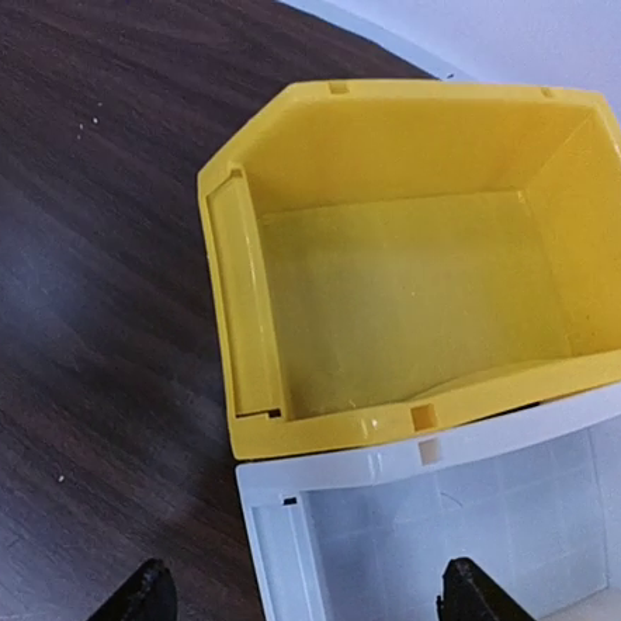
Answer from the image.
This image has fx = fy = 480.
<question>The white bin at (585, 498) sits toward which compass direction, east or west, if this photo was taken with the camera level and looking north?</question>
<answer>east</answer>
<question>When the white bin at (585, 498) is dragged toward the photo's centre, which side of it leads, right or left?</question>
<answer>left</answer>
